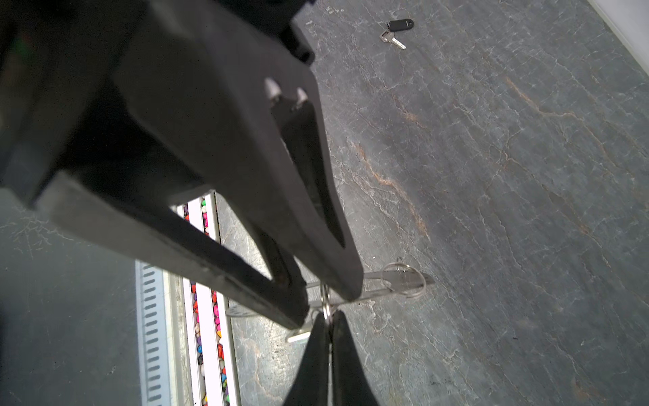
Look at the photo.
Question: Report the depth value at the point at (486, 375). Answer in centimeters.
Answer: Approximately 27.5 cm.

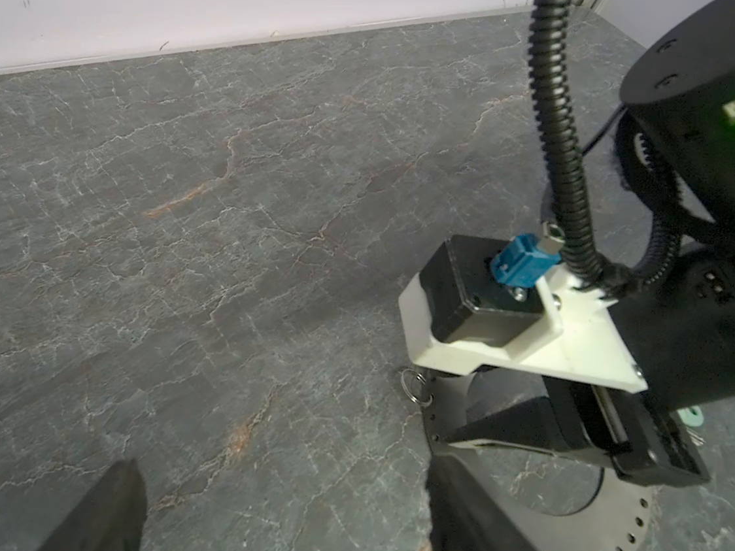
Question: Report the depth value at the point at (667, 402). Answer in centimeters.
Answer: Approximately 20.0 cm.

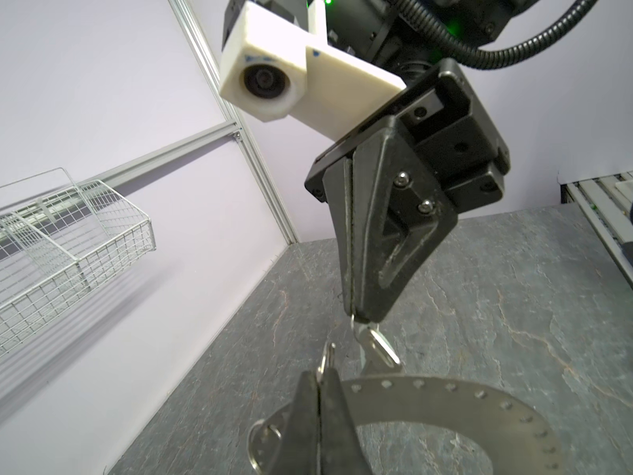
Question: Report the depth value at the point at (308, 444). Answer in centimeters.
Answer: Approximately 6.4 cm.

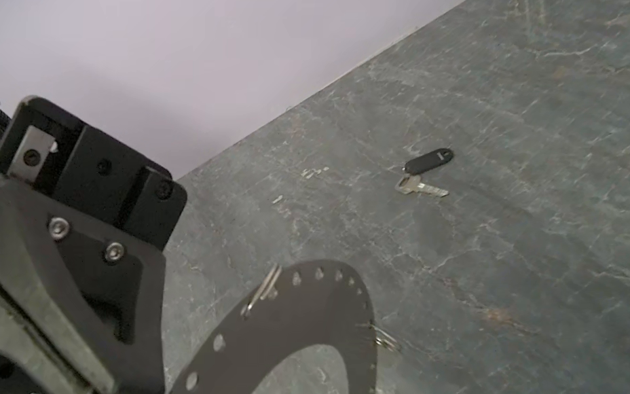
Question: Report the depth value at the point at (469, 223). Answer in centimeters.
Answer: Approximately 45.0 cm.

